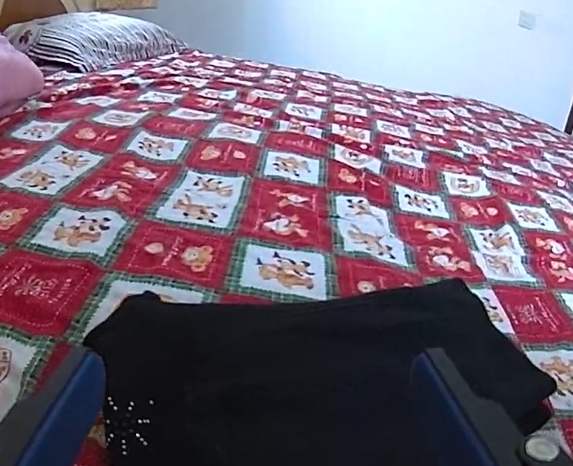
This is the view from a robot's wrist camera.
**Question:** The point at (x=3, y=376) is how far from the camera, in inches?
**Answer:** 9.6 in

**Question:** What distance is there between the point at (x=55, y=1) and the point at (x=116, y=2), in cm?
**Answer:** 35.2 cm

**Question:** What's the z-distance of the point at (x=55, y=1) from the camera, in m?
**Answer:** 1.267 m

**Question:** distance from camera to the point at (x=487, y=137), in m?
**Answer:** 1.106 m

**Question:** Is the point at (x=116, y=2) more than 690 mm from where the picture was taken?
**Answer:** yes

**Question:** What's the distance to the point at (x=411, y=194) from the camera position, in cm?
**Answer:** 65.8 cm

